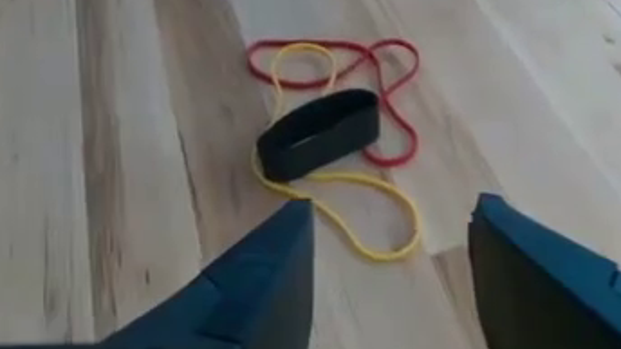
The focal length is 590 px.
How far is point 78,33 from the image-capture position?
1.076ft

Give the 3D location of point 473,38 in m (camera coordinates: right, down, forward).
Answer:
(0.089, -0.073, 0.309)

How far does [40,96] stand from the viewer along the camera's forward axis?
0.302 meters

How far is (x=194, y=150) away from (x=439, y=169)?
0.373ft

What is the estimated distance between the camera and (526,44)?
1.001 ft

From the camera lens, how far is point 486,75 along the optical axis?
0.294 metres

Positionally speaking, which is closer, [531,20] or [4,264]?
[4,264]

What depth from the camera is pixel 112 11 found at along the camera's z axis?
338 millimetres

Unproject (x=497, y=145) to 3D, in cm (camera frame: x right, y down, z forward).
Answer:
(8.7, -1.4, 26.8)

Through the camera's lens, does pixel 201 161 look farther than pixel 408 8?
No

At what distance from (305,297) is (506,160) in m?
0.196

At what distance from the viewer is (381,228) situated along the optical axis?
249 mm

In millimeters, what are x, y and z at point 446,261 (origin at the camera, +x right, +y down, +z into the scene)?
(55, 35, 238)

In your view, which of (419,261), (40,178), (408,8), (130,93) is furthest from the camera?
(408,8)

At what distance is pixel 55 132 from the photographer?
0.943ft

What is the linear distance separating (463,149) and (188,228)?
12.8 centimetres

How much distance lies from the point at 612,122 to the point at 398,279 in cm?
13.4

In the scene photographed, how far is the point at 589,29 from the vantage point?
1.012 ft

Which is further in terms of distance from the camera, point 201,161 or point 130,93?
point 130,93

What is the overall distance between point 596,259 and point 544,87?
231 millimetres

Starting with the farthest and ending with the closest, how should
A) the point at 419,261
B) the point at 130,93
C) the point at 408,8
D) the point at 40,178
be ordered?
the point at 408,8 → the point at 130,93 → the point at 40,178 → the point at 419,261

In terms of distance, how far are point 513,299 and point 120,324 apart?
7.25 inches

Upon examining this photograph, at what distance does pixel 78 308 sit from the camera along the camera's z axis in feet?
0.777
